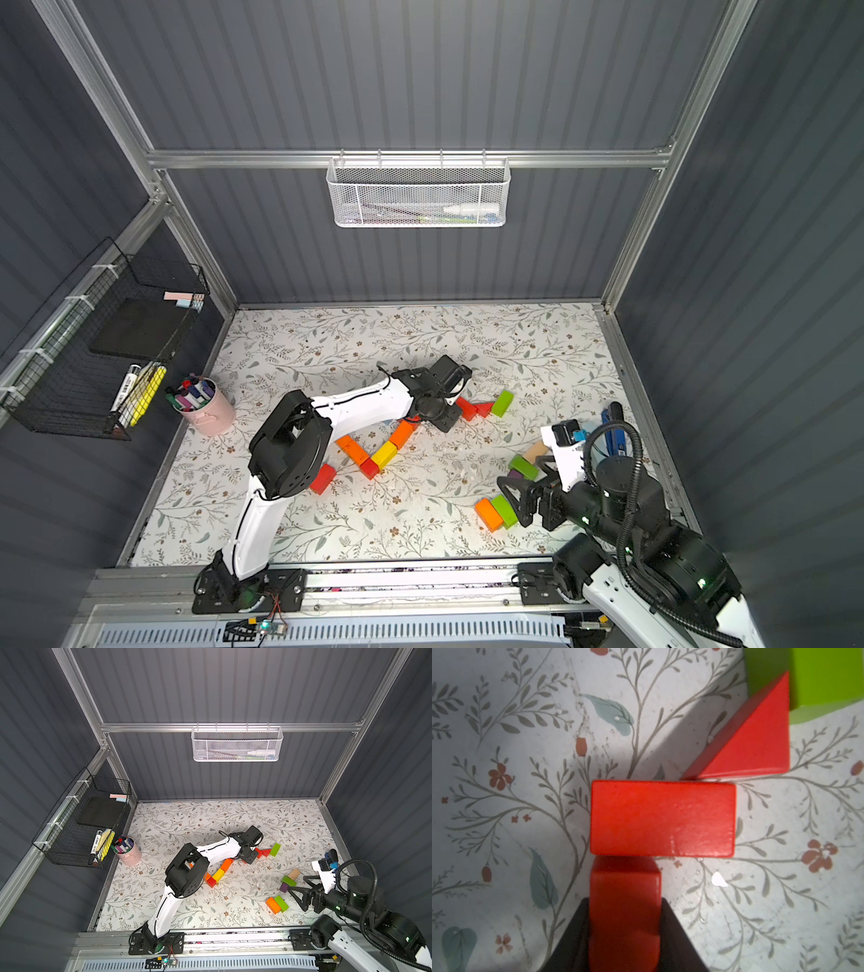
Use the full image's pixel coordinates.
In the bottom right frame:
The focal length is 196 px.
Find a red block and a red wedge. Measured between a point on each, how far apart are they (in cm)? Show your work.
Red block: pixel (624, 888), depth ≈ 7.7 cm
Red wedge: pixel (752, 743), depth ≈ 8.0 cm
Difference across the image ≈ 7.5 cm
Depth difference = 8.0 - 7.7 = 0.3 cm
Distance = √(difference across the image² + depth difference²) = √(7.5² + 0.3²) = 7.5 cm
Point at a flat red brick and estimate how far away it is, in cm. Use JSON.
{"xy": [662, 819], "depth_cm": 7.9}
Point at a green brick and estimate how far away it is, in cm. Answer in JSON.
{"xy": [815, 664], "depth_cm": 7.8}
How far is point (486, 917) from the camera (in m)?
0.110
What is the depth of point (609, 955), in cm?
7.7
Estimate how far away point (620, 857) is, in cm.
9.0
